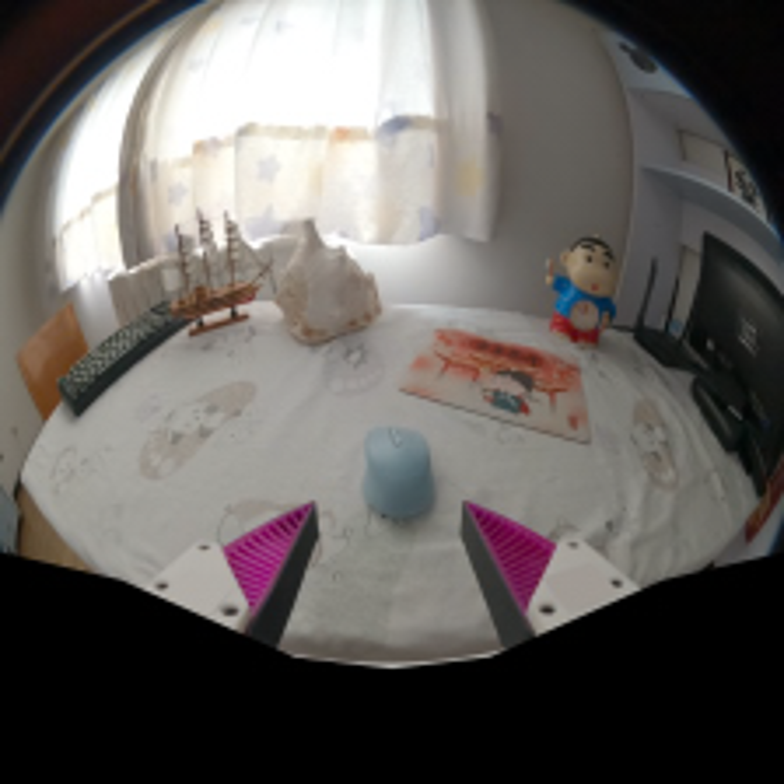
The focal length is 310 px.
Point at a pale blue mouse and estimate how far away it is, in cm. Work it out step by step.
Location: (397, 470)
Endpoints: (365, 476), (432, 476)
Apparent size = 432 - 365 = 67 px
Actual size ≈ 5.6 cm
Depth = focal length × actual size / apparent size = 310 × 5.6 / 67 = 25.9 cm
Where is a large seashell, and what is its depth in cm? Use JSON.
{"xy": [323, 281], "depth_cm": 43.9}
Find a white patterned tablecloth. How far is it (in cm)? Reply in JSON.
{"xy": [211, 439], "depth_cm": 30.3}
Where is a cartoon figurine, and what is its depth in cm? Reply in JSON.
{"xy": [589, 292], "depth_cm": 45.5}
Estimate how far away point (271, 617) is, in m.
0.07
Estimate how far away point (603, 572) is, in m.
0.07
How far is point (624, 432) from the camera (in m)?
0.34
